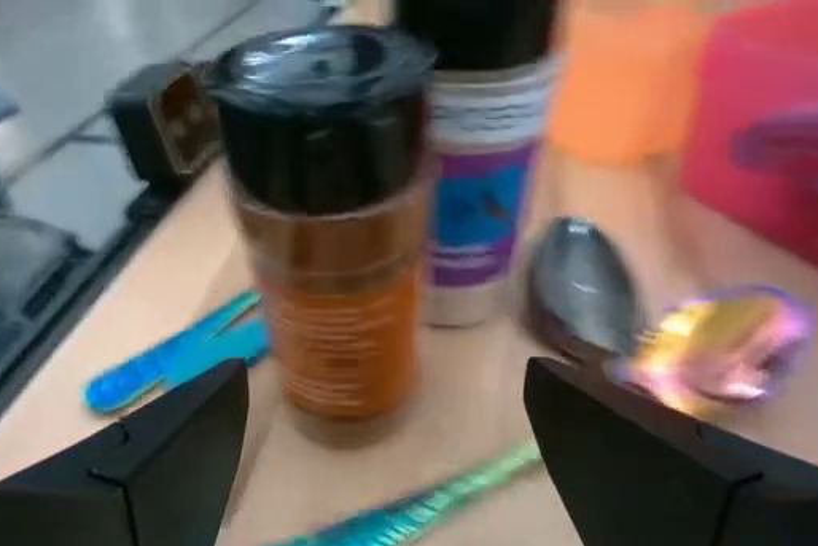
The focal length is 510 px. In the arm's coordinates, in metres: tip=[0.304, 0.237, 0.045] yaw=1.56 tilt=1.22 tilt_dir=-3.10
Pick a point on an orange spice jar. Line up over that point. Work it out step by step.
Orange spice jar: at (325, 239)
Spot straight below the gripper: (397, 488)
Offset right in the picture: about -0.009 m
Offset up in the picture: about 0.014 m
Picture right, in the arm's axes = (cos(yaw), sin(yaw)) = (cos(1.56), sin(1.56)) = (0.011, 1.000)
Picture up, in the arm's axes = (-sin(yaw), cos(yaw)) = (-1.000, 0.011)
Move = offset right * picture right + offset up * picture up = -0.009 * (0.011, 1.000) + 0.014 * (-1.000, 0.011) = (-0.014, -0.009) m
New position = tip + move = (0.304, 0.237) + (-0.014, -0.009) = (0.290, 0.228) m
Distance to move = sqrt((-0.014)^2 + (-0.009)^2) = 0.017 m
Lined up to begin with (within 0.02 m)? 0.017 < 0.02, so yes
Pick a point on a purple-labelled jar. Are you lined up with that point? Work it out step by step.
Purple-labelled jar: at (484, 145)
Spot straight below the gripper: (397, 488)
Offset right in the picture: about 0.031 m
Offset up in the picture: about 0.057 m
Picture right, in the arm's axes = (cos(yaw), sin(yaw)) = (cos(1.56), sin(1.56)) = (0.011, 1.000)
Picture up, in the arm's axes = (-sin(yaw), cos(yaw)) = (-1.000, 0.011)
Move = offset right * picture right + offset up * picture up = 0.031 * (0.011, 1.000) + 0.057 * (-1.000, 0.011) = (-0.057, 0.032) m
New position = tip + move = (0.304, 0.237) + (-0.057, 0.032) = (0.247, 0.269) m
Distance to move = sqrt((-0.057)^2 + 0.032^2) = 0.065 m
Lined up (within 0.02 m)? 0.065 >= 0.02, so no
